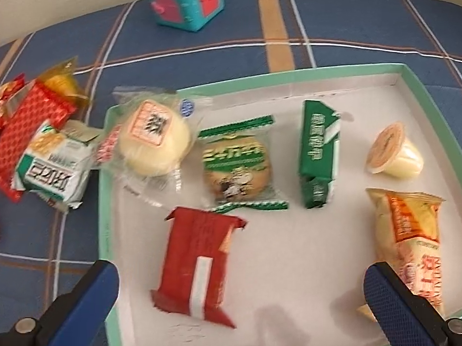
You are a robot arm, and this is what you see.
If the green carton at (318, 153) gets towed away from the middle of the image, which side goes last, left or right?
(A) right (B) left
B
Mirror the photo across its vertical centre line. From the cookie pack, which way is the round bun now, left or right?
(A) left (B) right
B
After turning the printed photo 180 degrees, which side of the round bun is the jelly cup on, right or left?
(A) right (B) left
B
Hooking the orange-topped packet at (409, 236) and towing it rightward across the picture would take it which way, away from the centre or toward the centre?
(A) away from the centre (B) toward the centre
A
If the arm picks up objects in order from the right of the image to the left, which does it grab first, the red packet at (197, 262) or the jelly cup?
(A) the red packet (B) the jelly cup
B
Claim one: the cookie pack sits left of the orange-topped packet at (409, 236). Claim two: the cookie pack sits right of the orange-topped packet at (409, 236). Which claim is true, the second claim or the first claim?
(A) the first claim (B) the second claim
A
